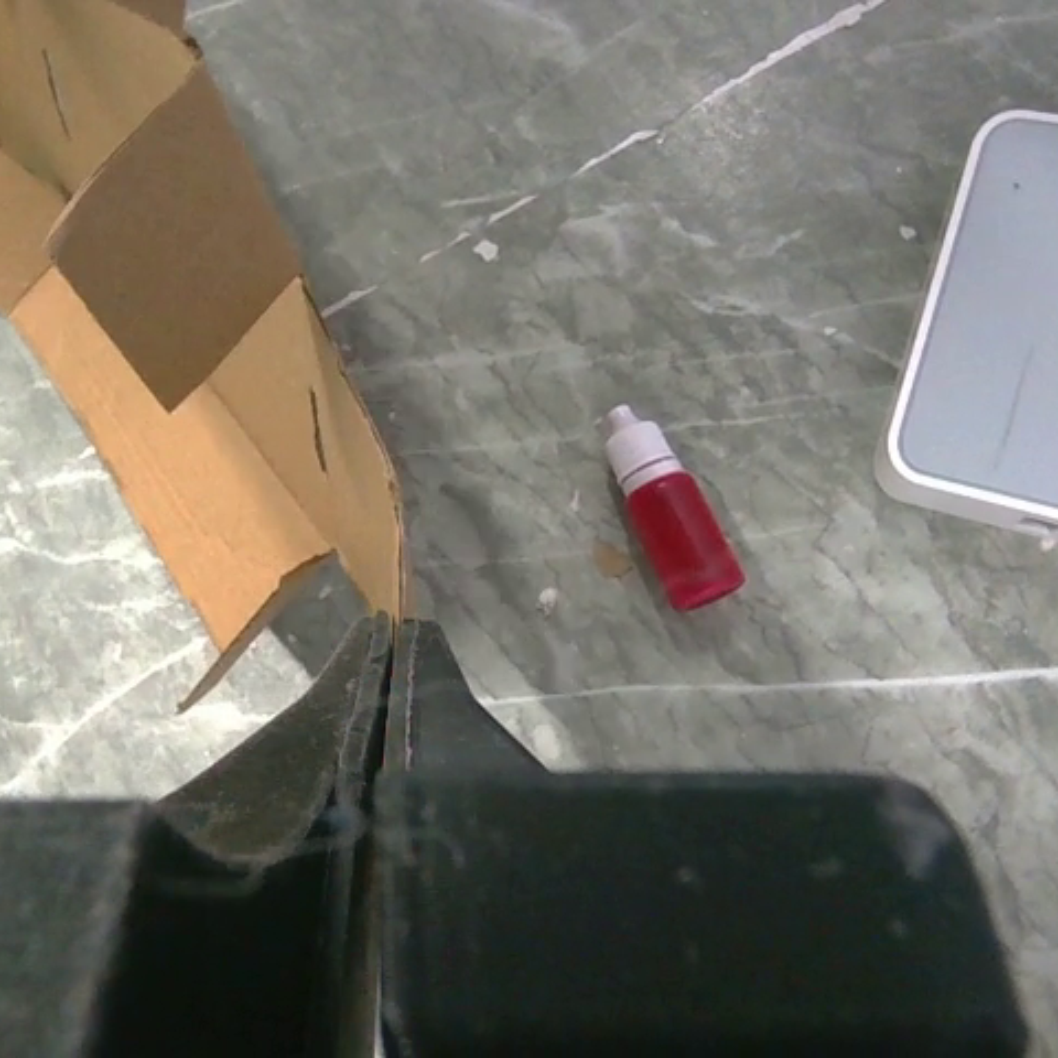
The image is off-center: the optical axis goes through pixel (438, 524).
[request] so where's the red bottle relative to the camera? x, y, z please, in cm, axes x right, y down, z forward.
[reply] (6.1, 0.0, 25.3)
